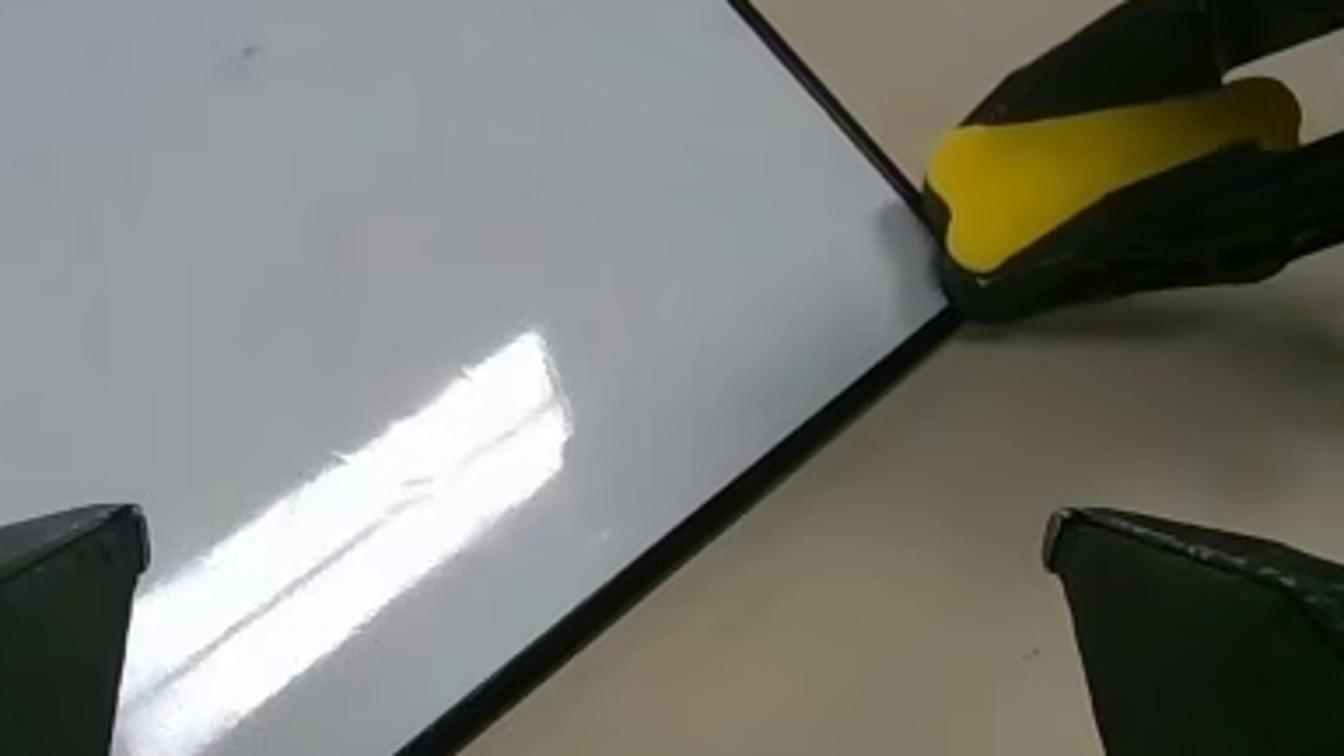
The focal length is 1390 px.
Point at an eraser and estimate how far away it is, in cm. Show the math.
Pixel: (1104, 173)
Edge pixels: (946, 213), (1269, 77)
Apparent size = √((1269 − 946)² + (213 − 77)²) = 350 px
Real size ≈ 6.2 cm
Depth = focal length × real size / apparent size = 1390 × 6.2 / 350 = 24.6 cm
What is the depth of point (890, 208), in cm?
26.7
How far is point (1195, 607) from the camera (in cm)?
8.6
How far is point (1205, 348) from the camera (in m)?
0.28
